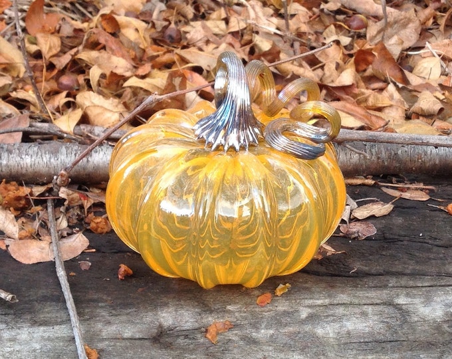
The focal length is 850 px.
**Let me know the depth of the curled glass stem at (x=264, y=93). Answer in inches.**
approx. 21.8 inches

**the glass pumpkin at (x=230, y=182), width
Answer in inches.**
approx. 5.7 inches

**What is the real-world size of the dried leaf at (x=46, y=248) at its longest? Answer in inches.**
approx. 2.1 inches

